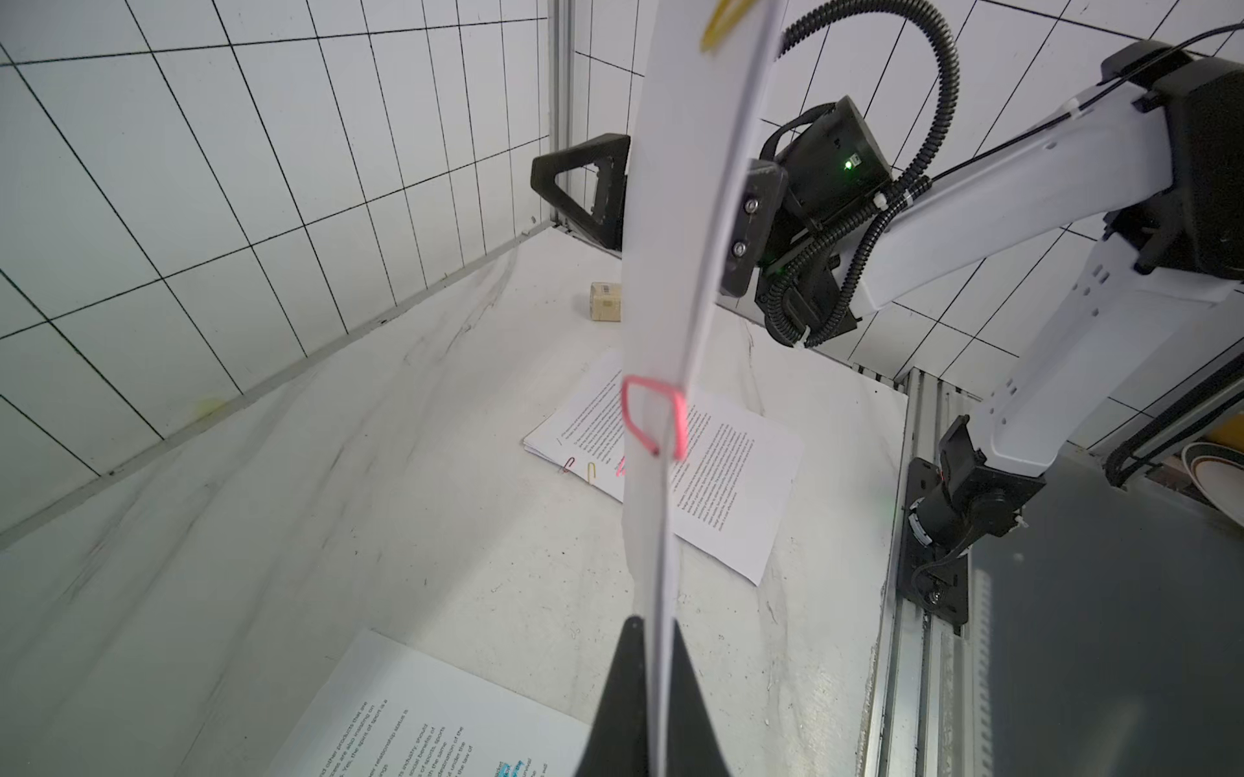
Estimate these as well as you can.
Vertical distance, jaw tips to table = 324mm
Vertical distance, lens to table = 426mm
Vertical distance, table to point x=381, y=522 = 0mm
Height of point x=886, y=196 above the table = 329mm
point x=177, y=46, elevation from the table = 290mm
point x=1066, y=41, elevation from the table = 407mm
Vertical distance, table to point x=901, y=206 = 324mm
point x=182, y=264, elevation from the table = 132mm
